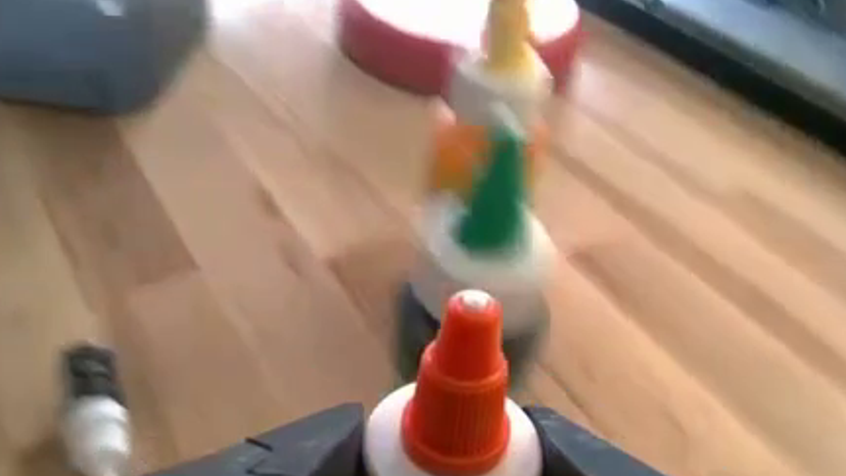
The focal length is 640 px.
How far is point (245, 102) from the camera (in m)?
0.336
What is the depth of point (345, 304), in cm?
24.4
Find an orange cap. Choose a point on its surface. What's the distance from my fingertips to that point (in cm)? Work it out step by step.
Where the fingertips would meet: at (451, 430), depth ≈ 10.9 cm
Orange cap: at (459, 410), depth ≈ 8.2 cm
Forward = object depth − fingertip depth = 8.2 − 10.9 = -2.7 cm
Right of the fingertips ≈ -0.2 cm
Down from the fingertips ≈ -0.7 cm
Distance = √(forward² + right² + down²) = √((-2.7)² + (-0.2)² + (-0.7)²) = 2.8 cm
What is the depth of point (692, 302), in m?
0.256
